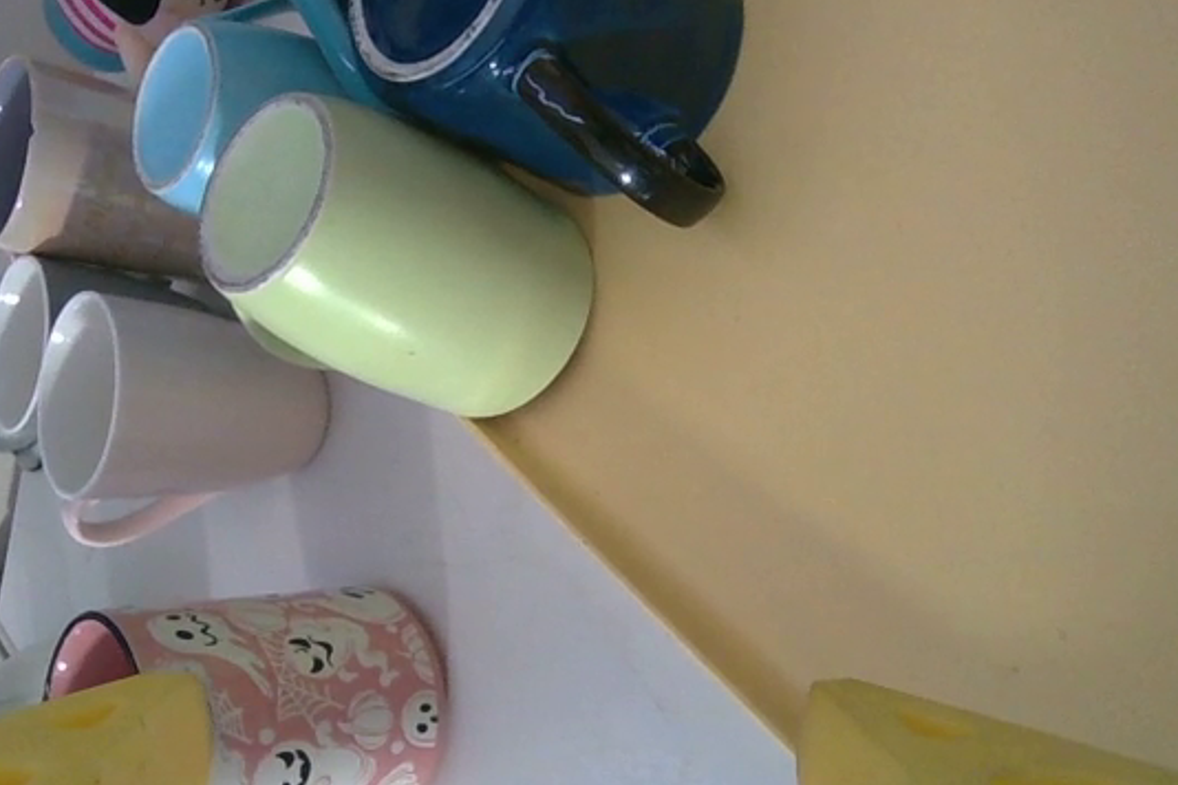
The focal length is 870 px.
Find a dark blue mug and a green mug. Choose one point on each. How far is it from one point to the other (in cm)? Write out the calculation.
Dark blue mug: pixel (543, 18), depth: about 21.3 cm
Green mug: pixel (380, 250), depth: about 22.9 cm
Difference across the image: about 6.9 cm
Depth difference = 22.9 - 21.3 = 1.6 cm
Total distance = sqrt(difference across the image^2 + depth difference^2) = sqrt(6.9^2 + 1.6^2) = 7.1 cm
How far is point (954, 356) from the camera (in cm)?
21.0
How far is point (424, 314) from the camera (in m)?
0.244
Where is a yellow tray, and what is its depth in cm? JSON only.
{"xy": [872, 422], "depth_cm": 22.2}
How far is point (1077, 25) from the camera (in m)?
0.196
